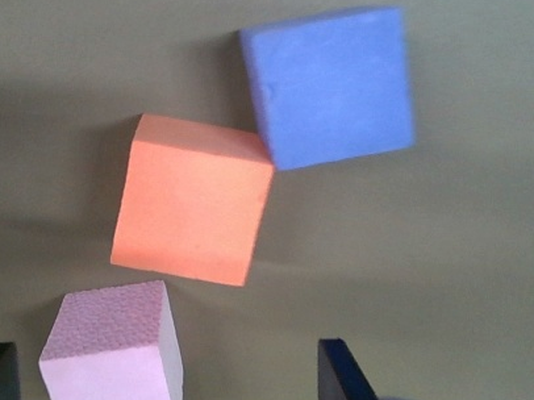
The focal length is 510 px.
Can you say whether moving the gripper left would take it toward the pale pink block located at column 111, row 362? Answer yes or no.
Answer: yes
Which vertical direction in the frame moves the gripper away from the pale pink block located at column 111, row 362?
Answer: up
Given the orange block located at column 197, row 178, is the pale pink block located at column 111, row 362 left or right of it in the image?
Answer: left
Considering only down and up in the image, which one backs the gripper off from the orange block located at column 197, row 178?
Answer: down
